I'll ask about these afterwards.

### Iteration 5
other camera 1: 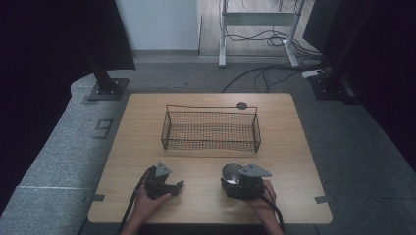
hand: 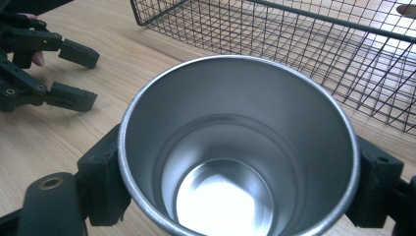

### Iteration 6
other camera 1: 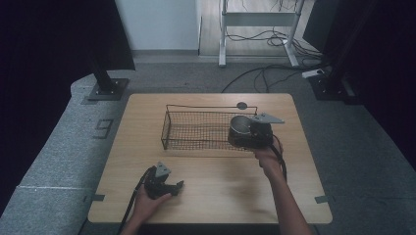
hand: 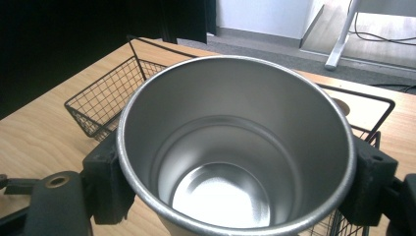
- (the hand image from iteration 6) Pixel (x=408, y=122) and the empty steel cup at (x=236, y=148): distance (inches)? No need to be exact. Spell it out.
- Fourteen inches.
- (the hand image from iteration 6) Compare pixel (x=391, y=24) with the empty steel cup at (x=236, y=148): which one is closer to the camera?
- The empty steel cup at (x=236, y=148).
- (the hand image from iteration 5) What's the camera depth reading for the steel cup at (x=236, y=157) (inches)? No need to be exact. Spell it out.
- Five inches.
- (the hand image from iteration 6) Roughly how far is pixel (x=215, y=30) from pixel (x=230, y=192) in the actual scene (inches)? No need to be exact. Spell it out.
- Eighty-six inches.
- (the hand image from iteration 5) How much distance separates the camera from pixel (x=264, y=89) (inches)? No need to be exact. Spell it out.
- Four inches.
